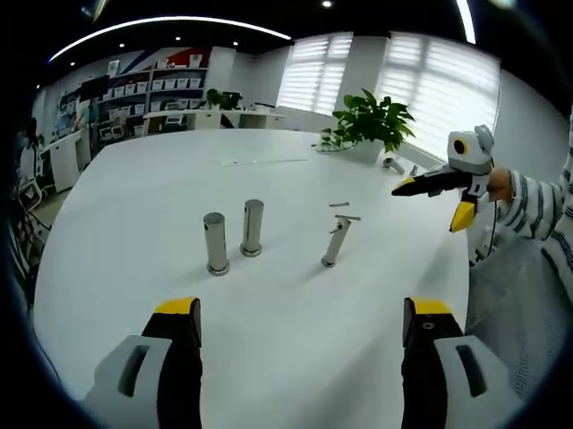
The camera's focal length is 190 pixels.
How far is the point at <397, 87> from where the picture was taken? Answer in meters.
1.852 m

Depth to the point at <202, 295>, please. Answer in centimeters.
15.4 cm

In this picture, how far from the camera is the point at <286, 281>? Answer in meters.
0.194 m

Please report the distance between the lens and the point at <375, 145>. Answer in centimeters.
77.9 cm

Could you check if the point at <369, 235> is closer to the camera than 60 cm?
yes

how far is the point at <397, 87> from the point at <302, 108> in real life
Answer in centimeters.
195.4 cm

